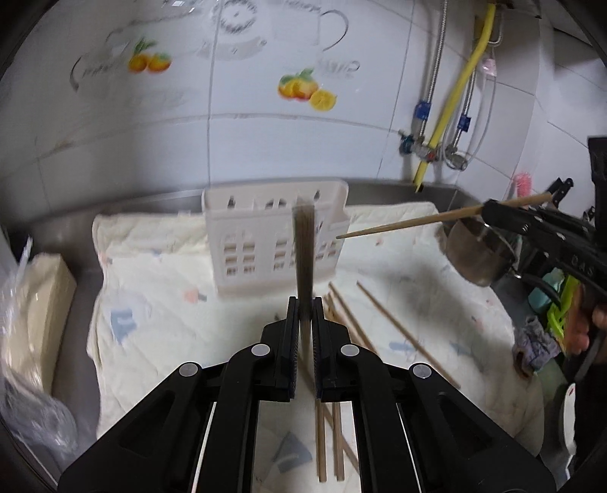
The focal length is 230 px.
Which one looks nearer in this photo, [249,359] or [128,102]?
[249,359]

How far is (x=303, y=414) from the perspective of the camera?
205 mm

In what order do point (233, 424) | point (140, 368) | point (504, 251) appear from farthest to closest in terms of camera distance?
1. point (504, 251)
2. point (140, 368)
3. point (233, 424)

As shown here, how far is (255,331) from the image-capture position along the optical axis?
0.926ft

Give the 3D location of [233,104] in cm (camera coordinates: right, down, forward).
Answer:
(-10.5, -20.4, 28.2)

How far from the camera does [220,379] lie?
6.4 cm

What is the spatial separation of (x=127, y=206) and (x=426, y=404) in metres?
0.394

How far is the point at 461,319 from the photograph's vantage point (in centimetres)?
33.1

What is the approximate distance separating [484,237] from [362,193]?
0.345 meters

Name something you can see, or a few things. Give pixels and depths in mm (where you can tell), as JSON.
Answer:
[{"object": "quilted cloth", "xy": [159, 303], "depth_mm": 277}, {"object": "steel pot", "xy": [478, 254], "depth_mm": 378}, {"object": "bagged cream box", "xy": [34, 303]}, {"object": "cream utensil holder", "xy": [258, 247], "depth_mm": 273}]

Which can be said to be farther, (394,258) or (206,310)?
(394,258)

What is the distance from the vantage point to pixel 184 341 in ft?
0.809

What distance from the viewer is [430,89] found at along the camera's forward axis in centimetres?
32.6

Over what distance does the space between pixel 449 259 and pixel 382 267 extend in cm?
18.8

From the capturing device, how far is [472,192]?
21.22 inches

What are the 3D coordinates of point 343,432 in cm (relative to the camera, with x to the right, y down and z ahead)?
(4.1, 20.2, 19.0)

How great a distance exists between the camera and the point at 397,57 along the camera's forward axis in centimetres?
30.3

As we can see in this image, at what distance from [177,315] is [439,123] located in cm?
61.4
